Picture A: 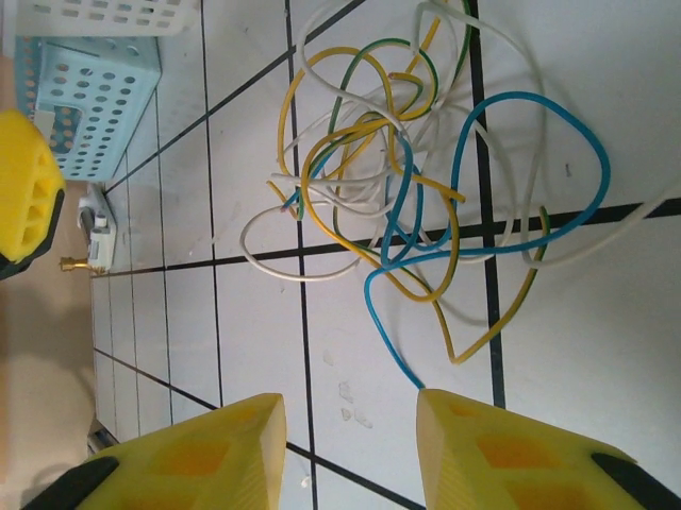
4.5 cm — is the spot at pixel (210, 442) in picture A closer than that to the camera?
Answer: no
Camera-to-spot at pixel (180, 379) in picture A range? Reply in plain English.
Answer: The distance from the camera to the spot at pixel (180, 379) in picture A is 33.4 cm.
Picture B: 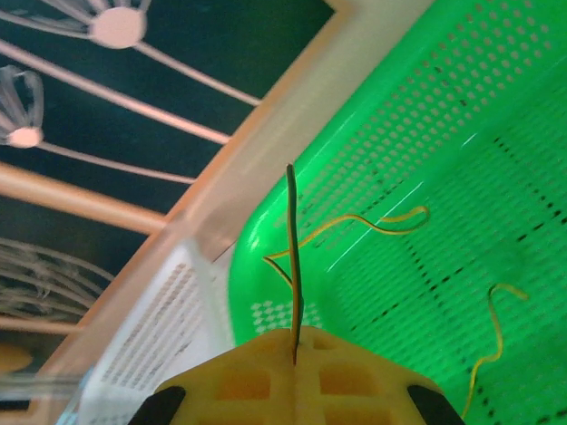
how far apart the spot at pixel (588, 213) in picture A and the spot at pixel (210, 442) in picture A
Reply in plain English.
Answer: The estimated distance from the spot at pixel (210, 442) in picture A to the spot at pixel (588, 213) in picture A is 9.7 cm.
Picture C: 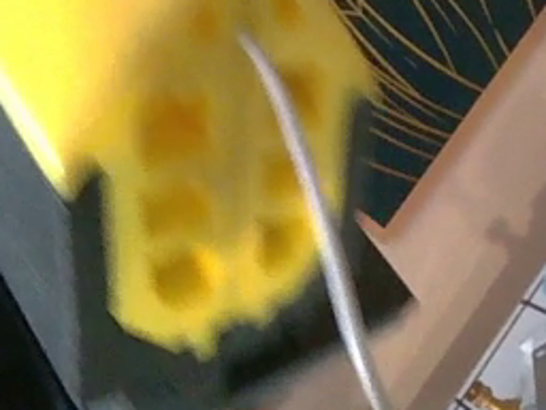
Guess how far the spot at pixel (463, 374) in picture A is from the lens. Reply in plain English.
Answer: The camera is separated from the spot at pixel (463, 374) in picture A by 13.9 cm.
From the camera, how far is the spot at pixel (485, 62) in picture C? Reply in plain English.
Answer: The camera depth at the spot at pixel (485, 62) in picture C is 74.9 cm.
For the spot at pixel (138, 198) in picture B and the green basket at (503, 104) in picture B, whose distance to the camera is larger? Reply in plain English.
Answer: Of the spot at pixel (138, 198) in picture B and the green basket at (503, 104) in picture B, the camera is farther from the spot at pixel (138, 198) in picture B.
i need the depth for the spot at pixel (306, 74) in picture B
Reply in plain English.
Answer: The distance between the lens and the spot at pixel (306, 74) in picture B is 33.9 cm.
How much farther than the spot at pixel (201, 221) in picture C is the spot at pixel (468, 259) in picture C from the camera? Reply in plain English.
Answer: The difference in camera distance, the spot at pixel (468, 259) in picture C minus the spot at pixel (201, 221) in picture C, is 65.6 cm.
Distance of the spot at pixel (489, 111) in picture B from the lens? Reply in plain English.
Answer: The camera sees the spot at pixel (489, 111) in picture B at a depth of 27.2 cm.
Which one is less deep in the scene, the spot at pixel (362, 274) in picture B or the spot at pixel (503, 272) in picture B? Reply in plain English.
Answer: Between the spot at pixel (503, 272) in picture B and the spot at pixel (362, 274) in picture B, the nearer to the camera turns out to be the spot at pixel (503, 272) in picture B.
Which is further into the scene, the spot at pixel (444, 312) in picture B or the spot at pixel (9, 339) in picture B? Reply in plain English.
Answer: Between the spot at pixel (444, 312) in picture B and the spot at pixel (9, 339) in picture B, the more distant from the lens is the spot at pixel (9, 339) in picture B.
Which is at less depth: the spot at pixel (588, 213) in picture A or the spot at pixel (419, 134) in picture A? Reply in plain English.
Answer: From the camera's viewpoint, the closer of the spot at pixel (588, 213) in picture A and the spot at pixel (419, 134) in picture A is the spot at pixel (588, 213) in picture A.
